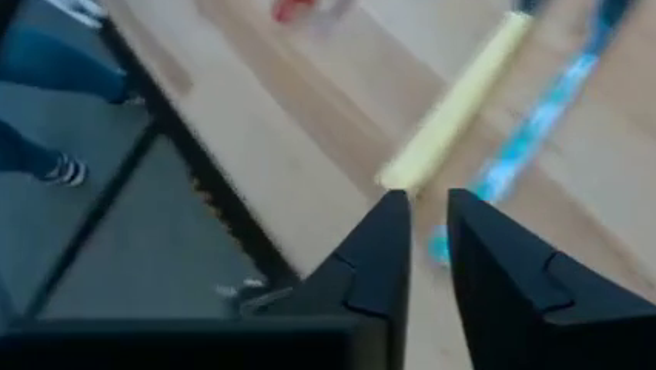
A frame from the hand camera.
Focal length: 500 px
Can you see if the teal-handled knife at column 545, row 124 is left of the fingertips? No
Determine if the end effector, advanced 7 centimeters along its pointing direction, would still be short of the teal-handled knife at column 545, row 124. Yes
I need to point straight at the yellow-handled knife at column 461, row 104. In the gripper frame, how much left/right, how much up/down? Right 2.6 centimeters; down 2.2 centimeters
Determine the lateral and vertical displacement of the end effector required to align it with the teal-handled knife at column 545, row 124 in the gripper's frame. Right 6.3 centimeters; down 2.6 centimeters
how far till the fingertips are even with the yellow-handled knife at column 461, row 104 14.7 centimeters
